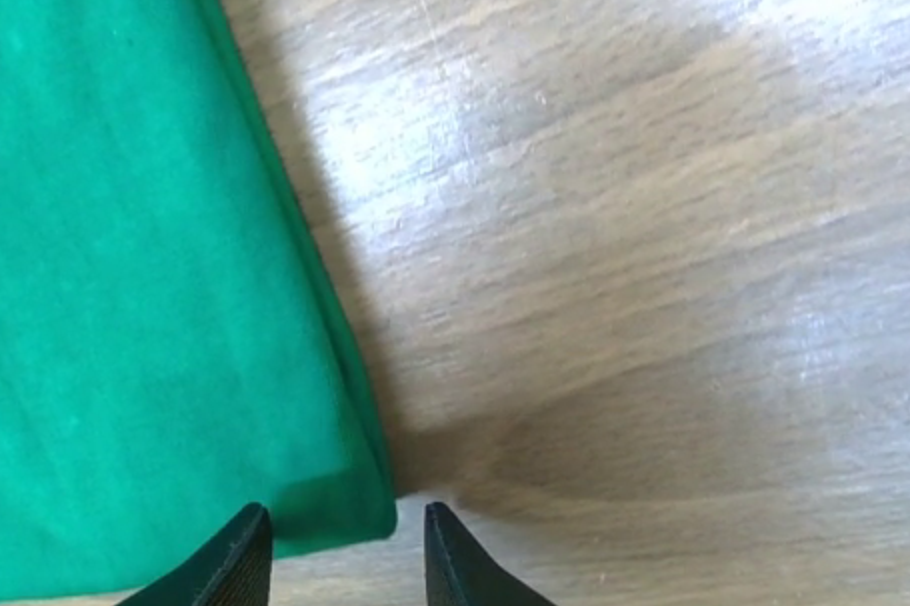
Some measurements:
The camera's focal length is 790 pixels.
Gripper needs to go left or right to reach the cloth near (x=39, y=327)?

Left.

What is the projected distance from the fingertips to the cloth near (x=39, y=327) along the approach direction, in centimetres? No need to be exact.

4 centimetres.

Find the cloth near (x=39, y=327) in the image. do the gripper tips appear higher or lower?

Lower.

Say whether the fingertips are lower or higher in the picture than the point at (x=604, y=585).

Higher.

